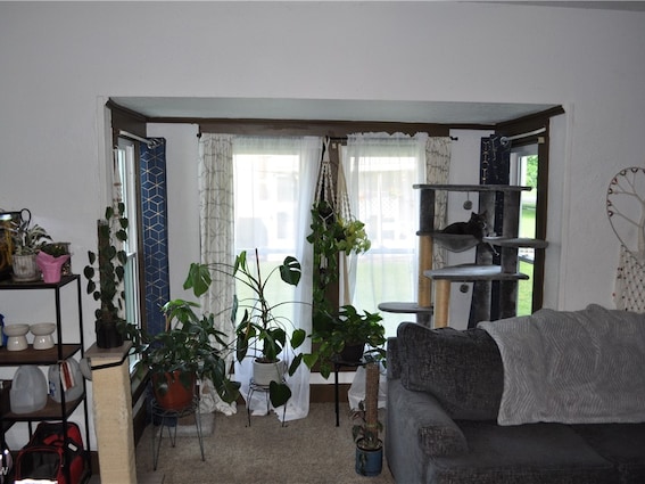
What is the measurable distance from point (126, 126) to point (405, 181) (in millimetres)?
1969

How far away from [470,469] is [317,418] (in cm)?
168

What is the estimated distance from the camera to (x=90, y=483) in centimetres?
280

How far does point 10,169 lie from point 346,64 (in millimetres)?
1870

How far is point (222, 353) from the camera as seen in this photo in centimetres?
380

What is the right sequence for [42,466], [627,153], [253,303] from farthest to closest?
[253,303] > [627,153] > [42,466]

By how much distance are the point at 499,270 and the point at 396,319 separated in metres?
0.94

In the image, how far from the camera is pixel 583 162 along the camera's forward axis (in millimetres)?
3124

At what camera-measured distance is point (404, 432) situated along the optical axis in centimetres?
263

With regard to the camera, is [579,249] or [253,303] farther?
[253,303]

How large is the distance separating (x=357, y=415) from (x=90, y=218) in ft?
6.27

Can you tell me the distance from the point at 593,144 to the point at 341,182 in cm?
163

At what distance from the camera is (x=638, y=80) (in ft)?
10.2

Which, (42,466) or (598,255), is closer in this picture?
(42,466)

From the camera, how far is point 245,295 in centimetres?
393

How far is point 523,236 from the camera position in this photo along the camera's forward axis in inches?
156

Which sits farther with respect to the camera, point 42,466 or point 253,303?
point 253,303

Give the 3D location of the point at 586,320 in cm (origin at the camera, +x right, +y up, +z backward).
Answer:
(143, -43, -294)

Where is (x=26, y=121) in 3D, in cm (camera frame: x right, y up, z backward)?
(-156, 63, -277)

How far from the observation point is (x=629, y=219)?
3.20 meters

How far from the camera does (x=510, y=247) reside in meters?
3.31

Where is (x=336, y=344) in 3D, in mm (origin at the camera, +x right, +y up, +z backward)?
(89, -675, -3523)

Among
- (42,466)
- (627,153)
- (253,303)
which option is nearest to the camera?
(42,466)
